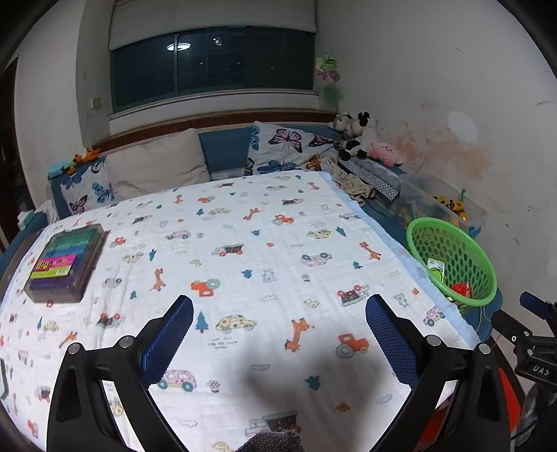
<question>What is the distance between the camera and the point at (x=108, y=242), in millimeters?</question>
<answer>approx. 384 millimeters</answer>
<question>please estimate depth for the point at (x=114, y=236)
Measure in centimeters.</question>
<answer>approx. 40.1 centimeters</answer>
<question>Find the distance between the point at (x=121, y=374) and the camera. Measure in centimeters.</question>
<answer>approx. 4.4 centimeters</answer>
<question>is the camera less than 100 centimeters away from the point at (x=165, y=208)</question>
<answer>yes</answer>
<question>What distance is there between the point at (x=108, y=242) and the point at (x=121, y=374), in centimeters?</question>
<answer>approx. 48.5 centimeters</answer>
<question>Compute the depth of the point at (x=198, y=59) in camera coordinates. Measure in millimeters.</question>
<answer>approx. 1410 millimeters</answer>
